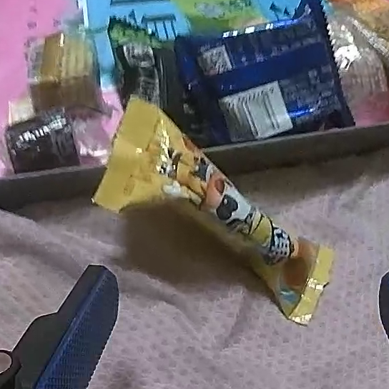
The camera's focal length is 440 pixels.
Input: Find the distance between the blue packet at pixel (262, 86) and the camera. [cm] Tell me briefly.
Output: Maybe 18.5 cm.
Input: Tell me how far it is between the surface at (341, 1) and the blue packet at pixel (262, 86). [cm] Answer in a sentence.
Output: They're about 11.4 cm apart.
Input: How far back from the lens is the surface at (356, 186), in cm? Answer in a sentence.
Output: It's roughly 22.0 cm from the lens.
